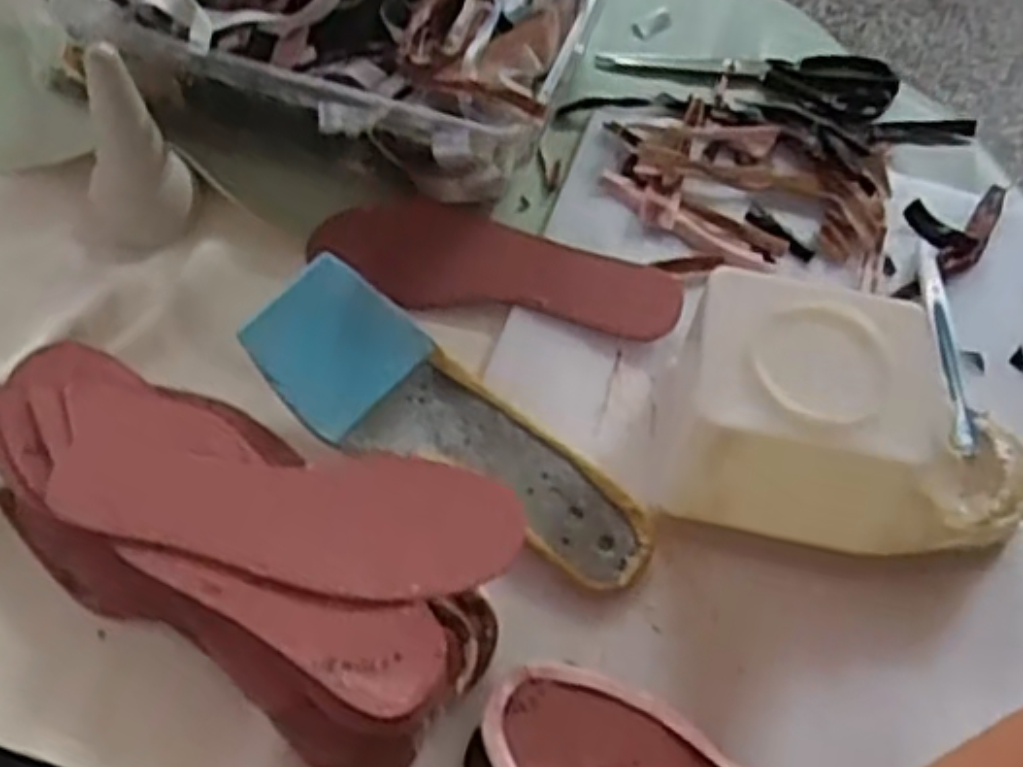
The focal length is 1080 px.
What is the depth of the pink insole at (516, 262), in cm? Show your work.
Endpoints: (314, 233), (683, 310)
Physical size ≈ 23.3 cm
Apparent size = √((683 - 314)² + (310 - 233)²) = 377 px
Depth = focal length · physical size / apparent size = 1080 · 23.3 / 377 = 66.7 cm
